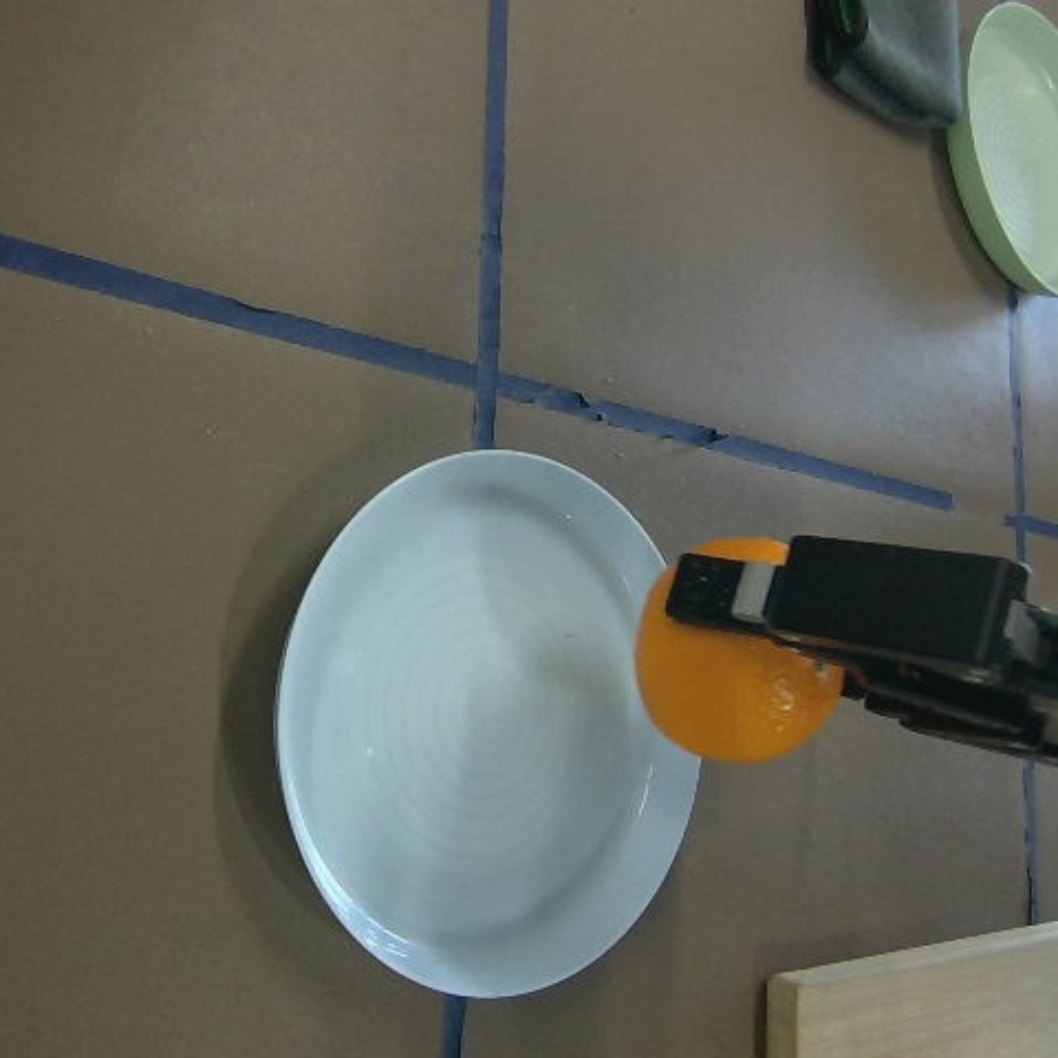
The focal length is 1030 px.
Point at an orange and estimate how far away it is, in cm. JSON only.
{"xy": [735, 695], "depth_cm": 32.6}
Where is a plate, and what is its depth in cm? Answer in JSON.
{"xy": [490, 803], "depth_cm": 37.6}
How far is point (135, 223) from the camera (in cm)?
32.5
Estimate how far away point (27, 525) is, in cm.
29.8
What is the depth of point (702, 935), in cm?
43.3
